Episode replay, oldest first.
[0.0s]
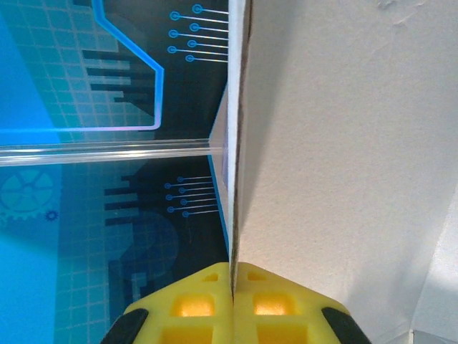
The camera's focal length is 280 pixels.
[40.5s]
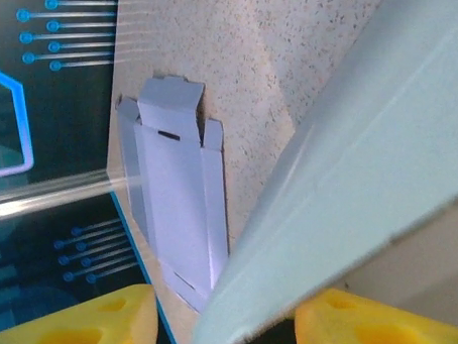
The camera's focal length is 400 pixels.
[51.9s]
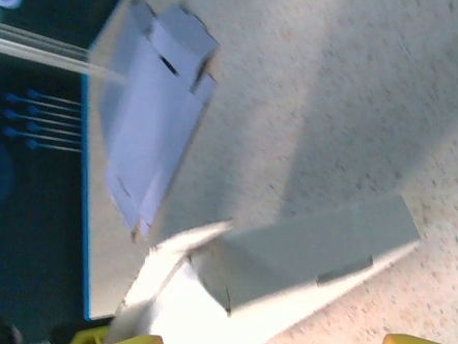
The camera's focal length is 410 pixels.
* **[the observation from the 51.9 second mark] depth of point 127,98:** 24 inches
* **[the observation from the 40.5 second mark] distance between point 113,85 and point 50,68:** 4 inches
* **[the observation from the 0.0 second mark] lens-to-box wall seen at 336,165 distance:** 5 inches
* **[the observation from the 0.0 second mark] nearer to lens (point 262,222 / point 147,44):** point 262,222
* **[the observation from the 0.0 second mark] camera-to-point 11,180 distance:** 28 inches
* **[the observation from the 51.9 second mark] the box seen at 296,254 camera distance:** 7 inches
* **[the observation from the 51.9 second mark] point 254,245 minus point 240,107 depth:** -11 inches
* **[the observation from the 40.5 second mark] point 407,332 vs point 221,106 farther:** point 221,106
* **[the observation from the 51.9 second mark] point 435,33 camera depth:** 10 inches
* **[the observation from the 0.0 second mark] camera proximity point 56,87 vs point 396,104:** point 396,104
